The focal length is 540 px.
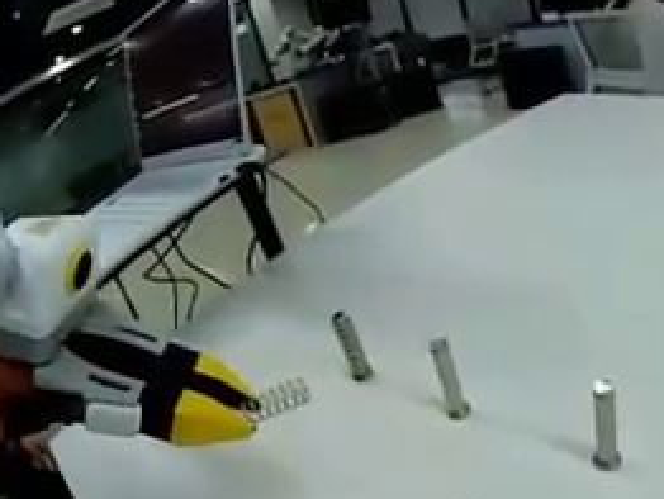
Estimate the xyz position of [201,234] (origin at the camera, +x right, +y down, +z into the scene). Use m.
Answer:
(-1.000, -0.153, 4.067)

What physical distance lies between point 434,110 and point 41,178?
417.2 centimetres

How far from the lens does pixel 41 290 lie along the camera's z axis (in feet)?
0.81

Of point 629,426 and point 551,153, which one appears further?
point 551,153

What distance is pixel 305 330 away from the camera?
510 millimetres

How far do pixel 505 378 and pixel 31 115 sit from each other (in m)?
6.17

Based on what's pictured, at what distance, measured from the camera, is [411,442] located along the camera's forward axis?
327mm

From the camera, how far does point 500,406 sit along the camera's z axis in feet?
1.07

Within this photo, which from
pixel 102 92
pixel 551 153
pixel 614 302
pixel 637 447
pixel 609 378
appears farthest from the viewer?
pixel 102 92

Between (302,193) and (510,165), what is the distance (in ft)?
10.84

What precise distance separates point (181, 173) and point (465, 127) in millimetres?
3957

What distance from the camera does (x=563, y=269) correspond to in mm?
450

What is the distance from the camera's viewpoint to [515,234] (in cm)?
54.7

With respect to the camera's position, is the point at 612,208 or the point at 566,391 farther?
the point at 612,208

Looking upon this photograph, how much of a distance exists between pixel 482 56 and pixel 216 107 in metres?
5.26

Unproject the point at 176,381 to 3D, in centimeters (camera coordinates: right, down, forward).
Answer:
(-9.3, 7.1, 29.9)

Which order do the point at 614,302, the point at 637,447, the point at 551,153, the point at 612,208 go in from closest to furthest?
1. the point at 637,447
2. the point at 614,302
3. the point at 612,208
4. the point at 551,153

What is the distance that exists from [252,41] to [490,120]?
295.5cm

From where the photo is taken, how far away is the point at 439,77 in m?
5.39

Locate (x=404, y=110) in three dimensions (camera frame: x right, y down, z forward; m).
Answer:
(0.661, -1.423, 5.275)

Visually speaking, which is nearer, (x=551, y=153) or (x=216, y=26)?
(x=216, y=26)

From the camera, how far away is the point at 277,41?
5.80 m

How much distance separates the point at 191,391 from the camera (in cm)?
28.8
